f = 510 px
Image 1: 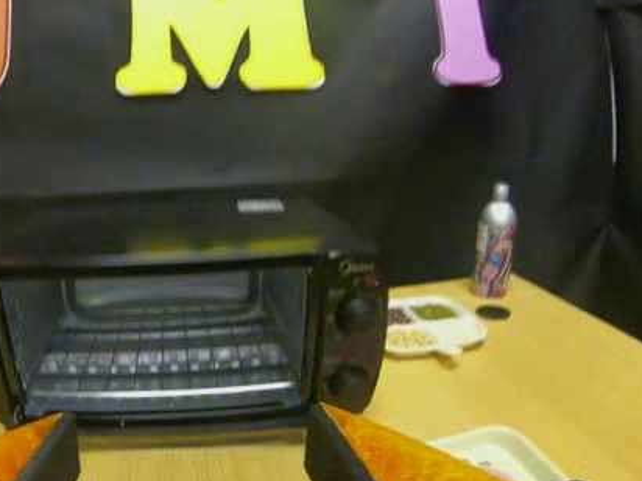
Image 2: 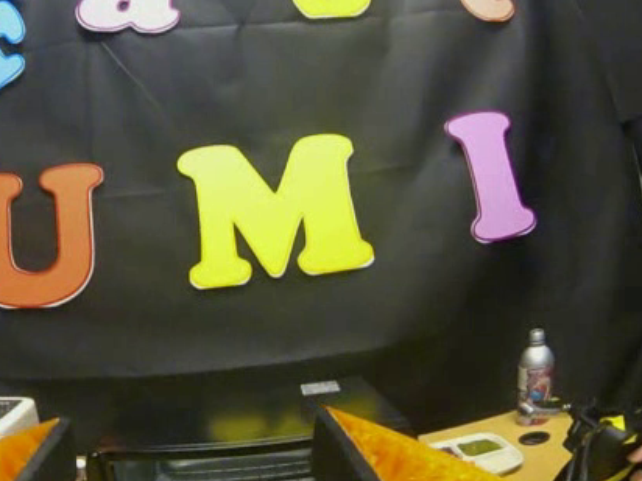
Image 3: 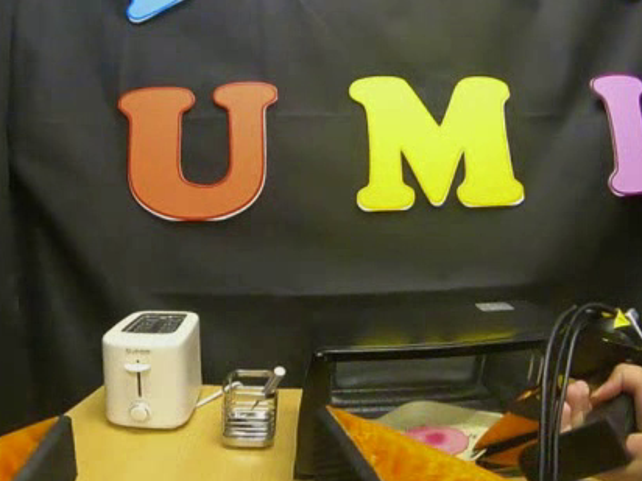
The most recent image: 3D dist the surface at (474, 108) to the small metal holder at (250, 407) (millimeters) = 718
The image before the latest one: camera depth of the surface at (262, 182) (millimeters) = 872
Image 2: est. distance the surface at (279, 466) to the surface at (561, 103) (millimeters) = 960
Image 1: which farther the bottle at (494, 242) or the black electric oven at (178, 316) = bottle
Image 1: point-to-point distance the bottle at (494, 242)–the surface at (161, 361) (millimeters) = 477
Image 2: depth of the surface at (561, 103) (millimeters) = 976
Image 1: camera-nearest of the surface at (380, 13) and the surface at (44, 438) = surface at (44, 438)
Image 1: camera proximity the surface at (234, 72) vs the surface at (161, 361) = surface at (161, 361)
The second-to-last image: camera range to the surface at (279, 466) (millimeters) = 593
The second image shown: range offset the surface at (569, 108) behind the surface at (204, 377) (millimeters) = 162
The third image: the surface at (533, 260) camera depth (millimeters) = 904
